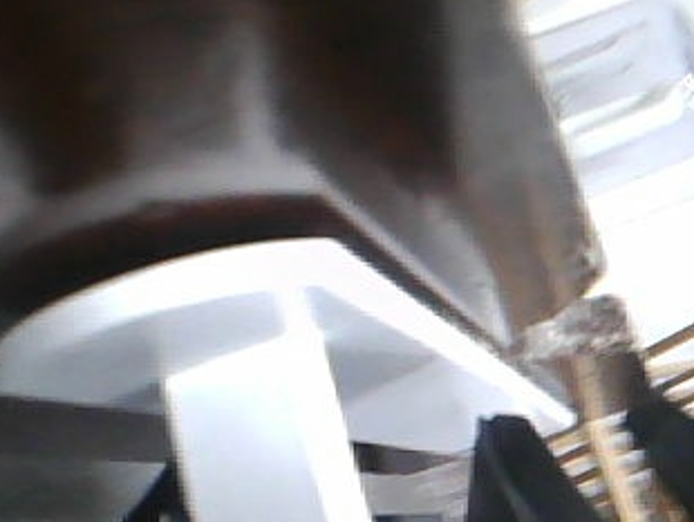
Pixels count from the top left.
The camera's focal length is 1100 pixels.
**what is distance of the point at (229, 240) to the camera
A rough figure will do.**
0.09 metres.

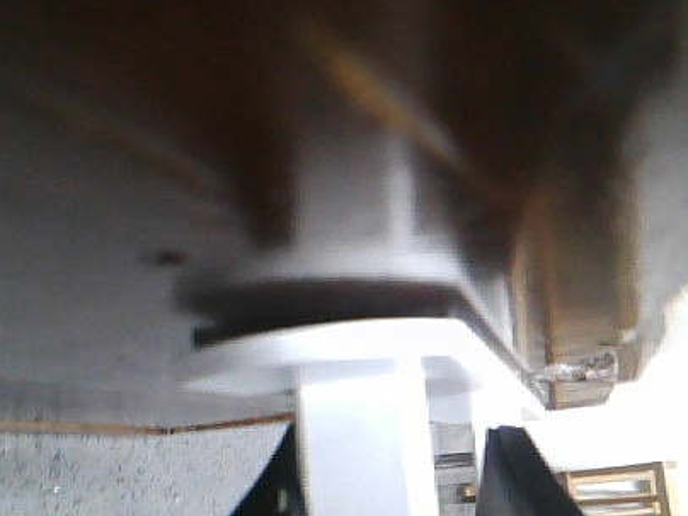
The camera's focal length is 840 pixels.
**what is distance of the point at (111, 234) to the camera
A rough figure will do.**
0.06 metres.

